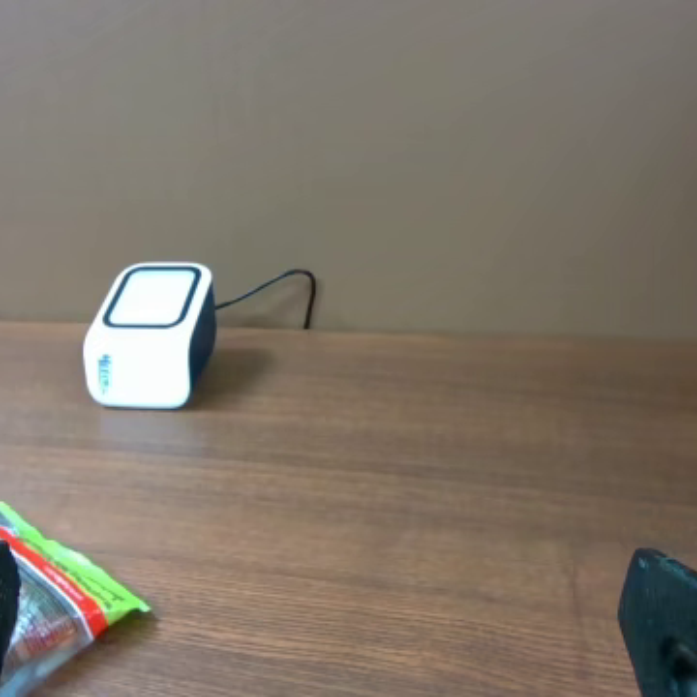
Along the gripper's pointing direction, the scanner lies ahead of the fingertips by 385 mm.
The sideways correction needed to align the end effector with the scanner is 136 mm left.
